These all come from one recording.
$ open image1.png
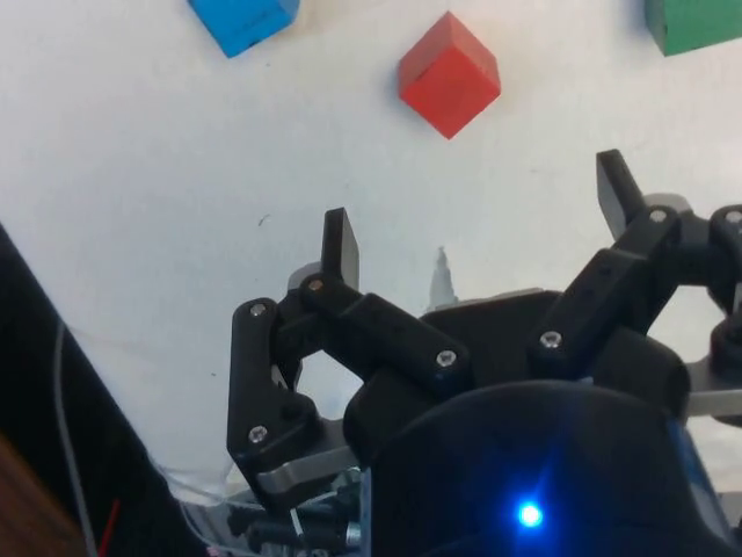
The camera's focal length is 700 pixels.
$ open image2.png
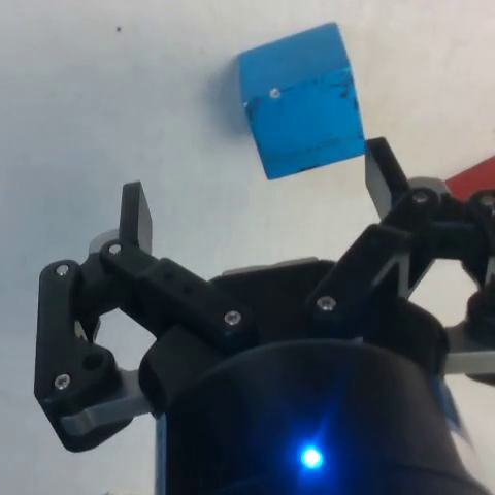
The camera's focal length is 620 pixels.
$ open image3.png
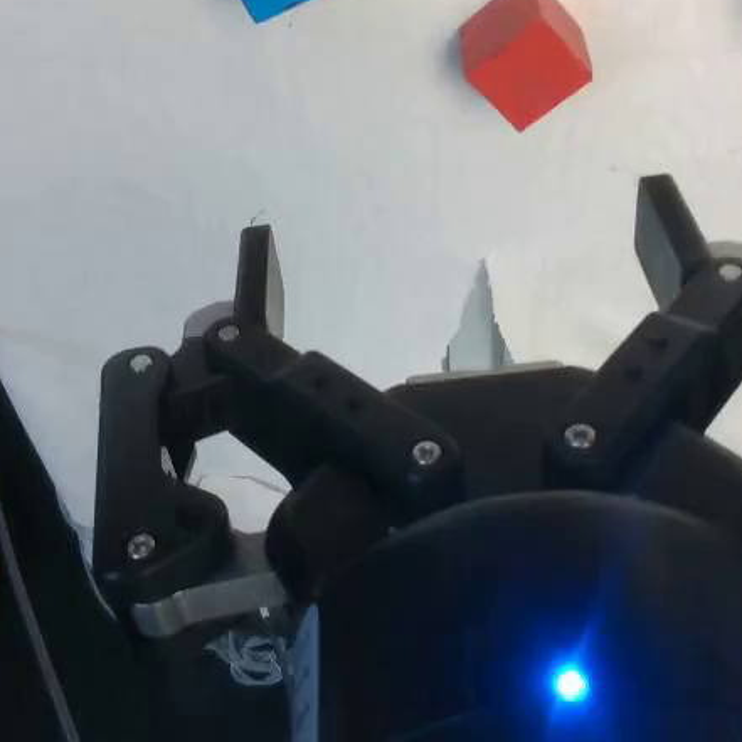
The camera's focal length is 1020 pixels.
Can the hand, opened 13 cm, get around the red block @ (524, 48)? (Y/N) Y
